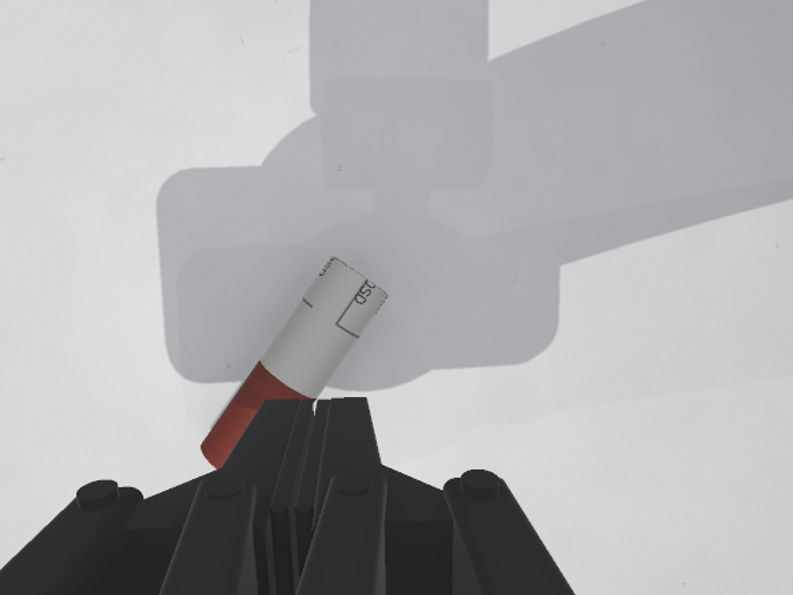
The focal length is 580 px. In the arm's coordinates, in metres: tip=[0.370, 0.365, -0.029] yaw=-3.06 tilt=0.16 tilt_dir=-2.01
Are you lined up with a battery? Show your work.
Battery: pixel (302, 351)
Going straight down, the gripper lands at: (318, 378)
Offset right in the image ≈ -0.004 m
Offset up in the image ≈ 0.008 m
Image right, in the arm's axes = (cos(yaw), sin(yaw)) = (cos(-3.06), sin(-3.06)) = (-0.997, -0.082)
Image up, in the arm's axes = (-sin(yaw), cos(yaw)) = (0.082, -0.997)
Move = offset right × image right + offset up × image up = -0.004 × (-0.997, -0.082) + 0.008 × (0.082, -0.997) = (0.005, -0.008) m
New position = tip + move = (0.370, 0.365) + (0.005, -0.008) = (0.375, 0.357) m
Length of the move = √(0.005² + (-0.008)²) = 0.009 m
Lined up (within 0.02 m)? 0.009 < 0.02, so yes
